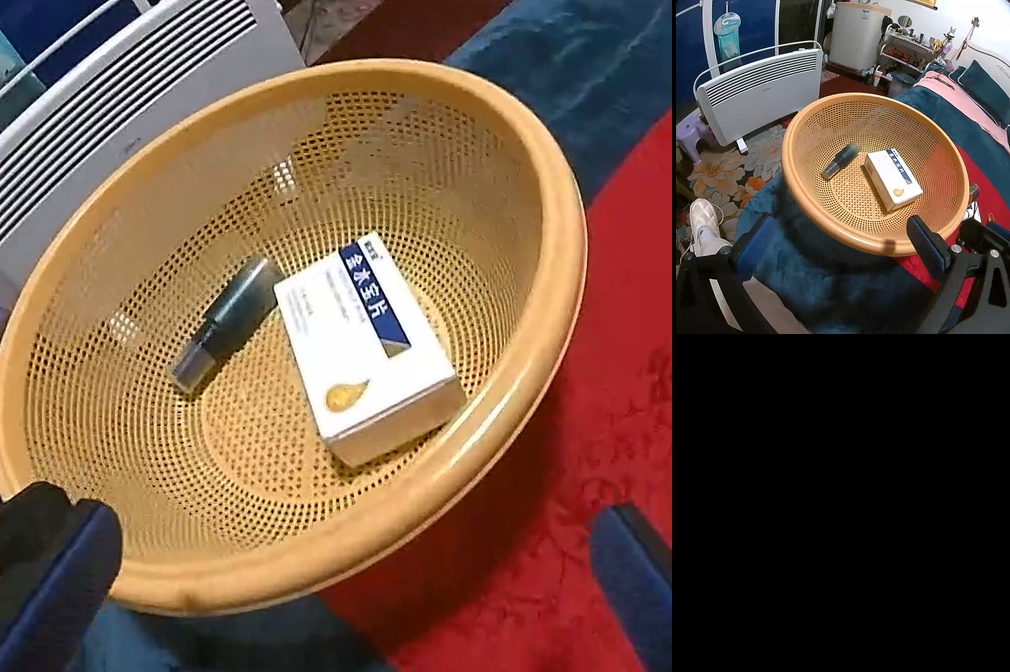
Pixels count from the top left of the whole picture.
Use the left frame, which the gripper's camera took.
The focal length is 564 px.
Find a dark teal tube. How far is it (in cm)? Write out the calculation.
Location: (223, 323)
Opposite edges: (176, 386), (275, 266)
Span in pixels = √((275 − 176)² + (386 − 266)²) = 156 px
True span ≈ 9.0 cm
Depth = focal length × true span / span in pixels = 564 × 9.0 / 156 = 32.5 cm
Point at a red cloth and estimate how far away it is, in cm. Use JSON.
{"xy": [540, 642], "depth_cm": 19.7}
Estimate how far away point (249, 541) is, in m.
0.252
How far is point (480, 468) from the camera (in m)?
0.140
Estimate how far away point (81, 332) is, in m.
0.286
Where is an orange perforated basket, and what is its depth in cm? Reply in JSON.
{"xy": [548, 360], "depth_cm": 14.7}
